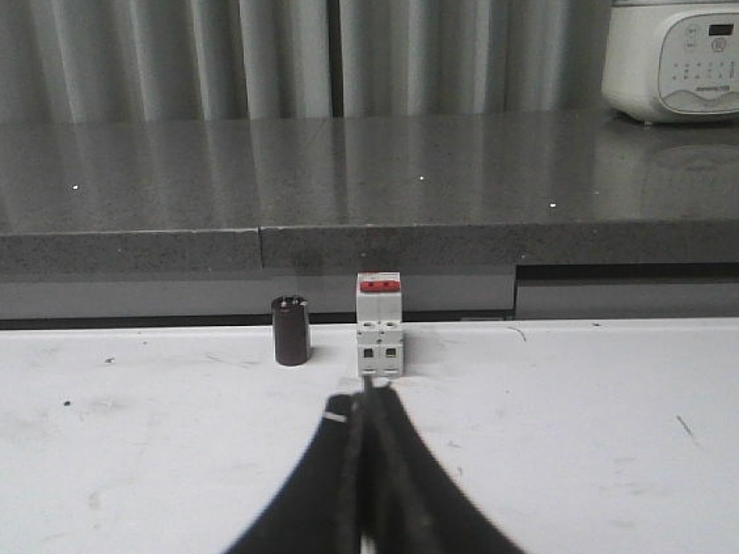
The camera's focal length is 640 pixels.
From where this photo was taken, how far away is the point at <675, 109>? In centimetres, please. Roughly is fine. 91cm
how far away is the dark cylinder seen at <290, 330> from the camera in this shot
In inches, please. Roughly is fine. 21in
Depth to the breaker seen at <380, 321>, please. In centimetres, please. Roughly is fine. 51cm
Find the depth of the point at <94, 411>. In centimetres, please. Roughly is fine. 48cm
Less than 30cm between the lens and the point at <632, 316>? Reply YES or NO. NO
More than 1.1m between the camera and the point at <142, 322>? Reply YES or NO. NO
